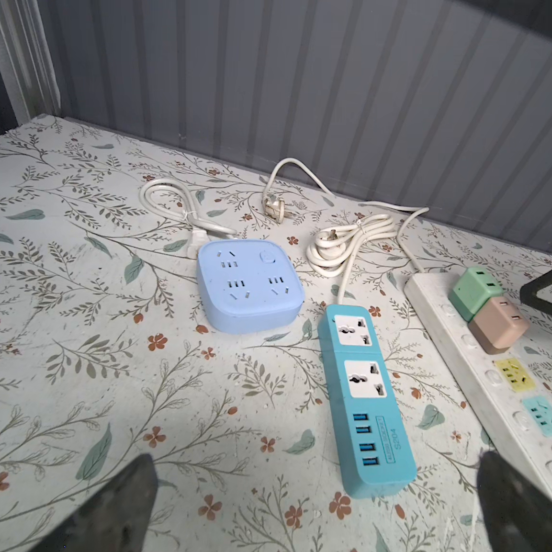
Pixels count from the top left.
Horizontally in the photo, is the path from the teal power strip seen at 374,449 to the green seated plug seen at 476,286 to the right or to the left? right
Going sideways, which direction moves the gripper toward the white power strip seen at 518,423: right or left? right
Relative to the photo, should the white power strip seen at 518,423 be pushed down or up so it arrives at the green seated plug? up
